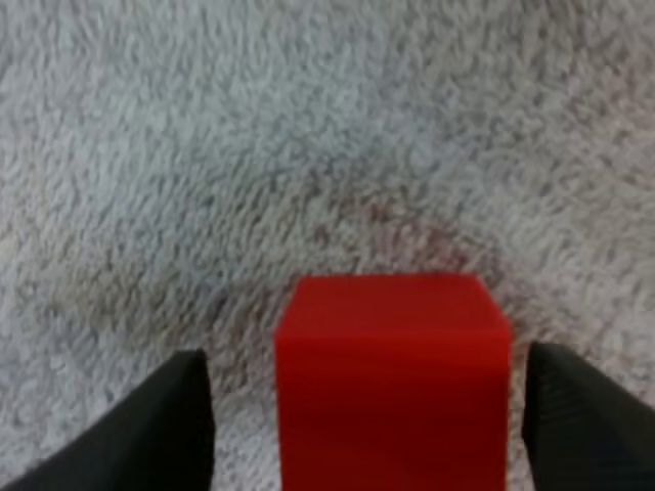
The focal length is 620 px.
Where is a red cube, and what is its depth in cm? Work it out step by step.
Position in the image: (392, 363)
Opposite edges: (276, 382), (508, 382)
Size in pixels = 508 − 276 = 232 px
True size ≈ 3.8 cm
Depth = focal length × true size ÷ size in pixels = 620 × 3.8 ÷ 232 = 10.2 cm
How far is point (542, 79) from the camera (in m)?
0.129
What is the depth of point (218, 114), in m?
0.131
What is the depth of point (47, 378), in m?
0.144
